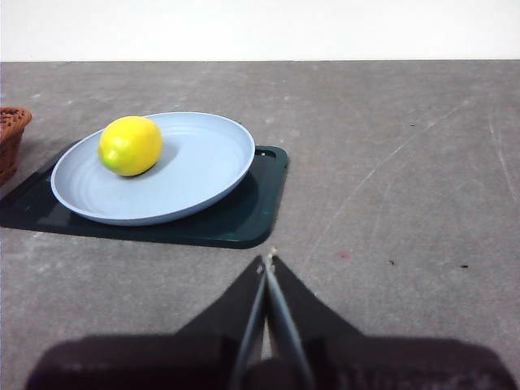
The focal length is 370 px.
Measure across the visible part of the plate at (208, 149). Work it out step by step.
True size ≈ 19.1 cm
Edges: (58, 199), (253, 139)
Size in the image = √((253 − 58)² + (199 − 139)²) = 204 px
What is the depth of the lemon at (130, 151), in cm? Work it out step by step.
True size ≈ 6.2 cm
Edges: (130, 116), (130, 175)
Size in the image = 175 − 116 = 59 px
Depth = focal length × true size ÷ size in the image = 370 × 6.2 ÷ 59 = 38.9 cm
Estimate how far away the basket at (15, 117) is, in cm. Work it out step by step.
True size ≈ 7.0 cm
Edges: (15, 106), (15, 170)
Size in the image = 170 − 106 = 64 px
Depth = focal length × true size ÷ size in the image = 370 × 7.0 ÷ 64 = 40.5 cm
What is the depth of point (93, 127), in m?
0.510
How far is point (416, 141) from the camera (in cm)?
43.5
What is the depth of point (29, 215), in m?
0.345
